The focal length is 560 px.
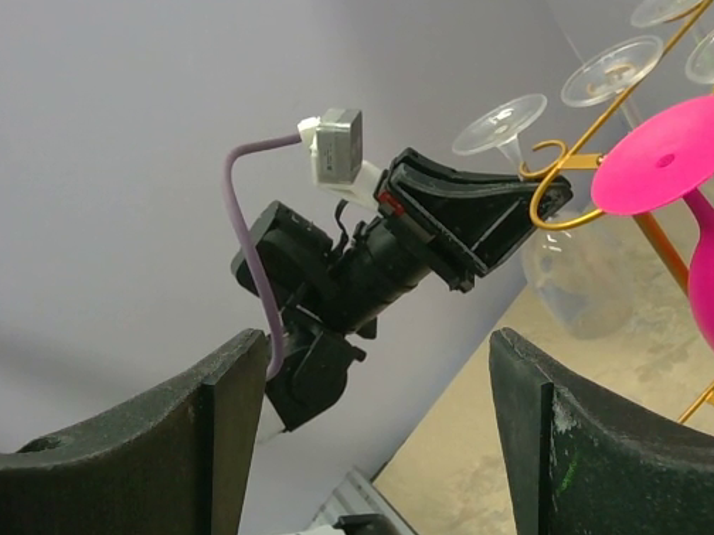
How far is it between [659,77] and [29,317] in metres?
0.942

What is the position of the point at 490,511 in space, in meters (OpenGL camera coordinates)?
(0.151, -0.275, -0.611)

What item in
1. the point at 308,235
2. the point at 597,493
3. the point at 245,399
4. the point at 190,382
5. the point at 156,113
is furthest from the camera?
the point at 156,113

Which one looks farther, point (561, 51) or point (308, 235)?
point (561, 51)

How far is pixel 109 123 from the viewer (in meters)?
0.689

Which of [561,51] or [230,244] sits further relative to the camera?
[561,51]

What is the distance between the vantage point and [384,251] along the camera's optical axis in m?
0.412

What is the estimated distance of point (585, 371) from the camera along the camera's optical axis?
65.3cm

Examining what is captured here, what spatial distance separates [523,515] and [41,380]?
0.719 metres

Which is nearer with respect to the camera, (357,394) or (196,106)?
(196,106)

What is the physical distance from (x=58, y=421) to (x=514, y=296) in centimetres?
67.6

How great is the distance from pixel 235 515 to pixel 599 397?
80 millimetres

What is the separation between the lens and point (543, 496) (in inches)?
3.96

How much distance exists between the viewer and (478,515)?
24.36 inches

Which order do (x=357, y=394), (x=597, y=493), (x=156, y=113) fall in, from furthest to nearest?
(x=357, y=394) > (x=156, y=113) > (x=597, y=493)

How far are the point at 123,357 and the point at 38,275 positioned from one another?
0.460ft

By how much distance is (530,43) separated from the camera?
0.873 metres

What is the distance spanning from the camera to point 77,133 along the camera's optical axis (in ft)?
2.228

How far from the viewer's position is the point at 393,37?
0.793m

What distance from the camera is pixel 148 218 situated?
0.712 meters

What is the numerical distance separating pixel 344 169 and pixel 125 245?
434 mm

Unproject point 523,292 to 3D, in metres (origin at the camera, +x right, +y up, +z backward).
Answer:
(0.258, -0.039, -0.852)

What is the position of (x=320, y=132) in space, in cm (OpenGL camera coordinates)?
(-2.3, 8.8, -36.9)
